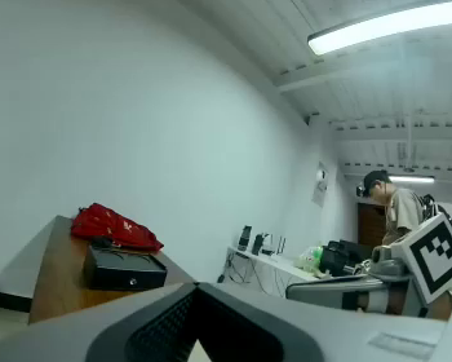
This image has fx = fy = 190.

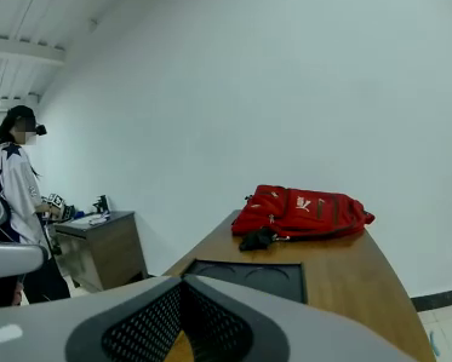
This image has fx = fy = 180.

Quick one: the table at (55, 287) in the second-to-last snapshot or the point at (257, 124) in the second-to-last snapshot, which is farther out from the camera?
The point at (257, 124) in the second-to-last snapshot.
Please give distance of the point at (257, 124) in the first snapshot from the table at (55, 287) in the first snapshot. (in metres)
2.14 meters.
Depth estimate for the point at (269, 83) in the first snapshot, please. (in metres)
2.29 meters.
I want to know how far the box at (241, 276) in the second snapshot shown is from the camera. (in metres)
0.33 meters.
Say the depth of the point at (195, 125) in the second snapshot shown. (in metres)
1.10 meters.
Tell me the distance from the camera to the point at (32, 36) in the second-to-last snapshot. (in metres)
0.70 meters.
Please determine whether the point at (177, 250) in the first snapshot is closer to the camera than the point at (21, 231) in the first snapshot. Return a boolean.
False
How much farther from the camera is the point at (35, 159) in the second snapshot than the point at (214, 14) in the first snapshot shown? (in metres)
0.63 meters.
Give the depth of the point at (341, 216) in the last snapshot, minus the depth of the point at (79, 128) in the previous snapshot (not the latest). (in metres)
-0.34 meters.
